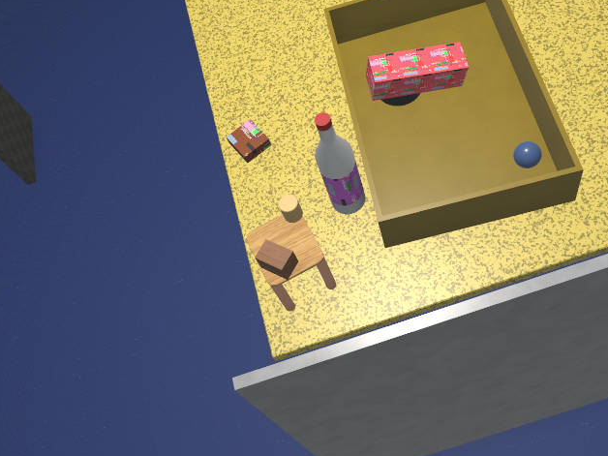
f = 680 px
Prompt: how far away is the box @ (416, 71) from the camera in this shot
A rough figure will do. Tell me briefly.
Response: Roughly 5ft.

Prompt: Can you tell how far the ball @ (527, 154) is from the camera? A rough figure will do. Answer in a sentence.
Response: The ball @ (527, 154) sits about 5ft away.

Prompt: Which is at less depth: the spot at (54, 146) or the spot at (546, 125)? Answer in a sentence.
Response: The spot at (546, 125) is in front.

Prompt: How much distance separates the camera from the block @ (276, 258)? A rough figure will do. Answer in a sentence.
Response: That's 4ft.

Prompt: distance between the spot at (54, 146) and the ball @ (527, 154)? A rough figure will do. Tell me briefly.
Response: roughly 7ft

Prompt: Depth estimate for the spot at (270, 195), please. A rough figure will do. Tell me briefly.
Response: About 5ft from the camera.

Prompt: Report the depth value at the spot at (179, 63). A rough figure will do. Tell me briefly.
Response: About 9ft from the camera.

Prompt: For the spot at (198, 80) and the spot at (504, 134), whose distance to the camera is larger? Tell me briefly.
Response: The spot at (198, 80), by depth.

